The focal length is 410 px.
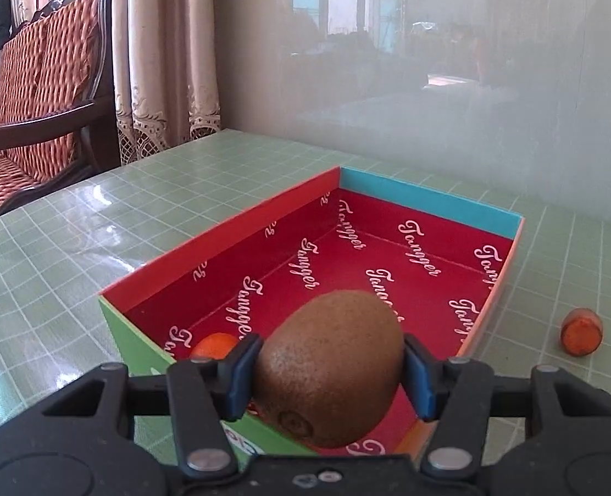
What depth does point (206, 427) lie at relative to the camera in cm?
6.7

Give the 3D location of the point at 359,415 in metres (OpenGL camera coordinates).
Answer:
(0.014, -0.044, -0.100)

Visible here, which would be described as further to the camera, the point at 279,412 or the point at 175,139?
the point at 175,139

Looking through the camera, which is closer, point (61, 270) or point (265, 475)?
point (265, 475)

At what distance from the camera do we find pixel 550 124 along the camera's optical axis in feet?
1.37

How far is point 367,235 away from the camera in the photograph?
0.36m

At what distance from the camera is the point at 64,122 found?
0.68 meters

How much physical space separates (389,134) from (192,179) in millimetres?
283

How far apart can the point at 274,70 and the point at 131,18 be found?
0.28 metres

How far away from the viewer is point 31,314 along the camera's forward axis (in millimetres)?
265

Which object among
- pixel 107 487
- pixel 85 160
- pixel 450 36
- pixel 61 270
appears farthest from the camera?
pixel 85 160

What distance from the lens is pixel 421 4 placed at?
45.7 centimetres

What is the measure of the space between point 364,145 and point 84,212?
40.2 centimetres

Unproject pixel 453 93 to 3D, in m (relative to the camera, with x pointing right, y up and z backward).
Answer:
(0.191, 0.202, -0.484)

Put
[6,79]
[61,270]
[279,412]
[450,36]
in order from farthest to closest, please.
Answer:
[6,79] → [450,36] → [61,270] → [279,412]

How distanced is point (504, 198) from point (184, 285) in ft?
1.19

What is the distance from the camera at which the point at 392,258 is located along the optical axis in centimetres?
33.0

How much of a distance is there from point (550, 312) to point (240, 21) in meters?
0.67

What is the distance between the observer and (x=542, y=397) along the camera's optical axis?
0.07m

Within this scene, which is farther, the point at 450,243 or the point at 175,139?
the point at 175,139

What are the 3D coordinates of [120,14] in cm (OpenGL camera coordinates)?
(-34.5, 42.3, -60.7)

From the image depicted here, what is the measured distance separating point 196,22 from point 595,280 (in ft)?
2.30

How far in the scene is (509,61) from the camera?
0.42 m
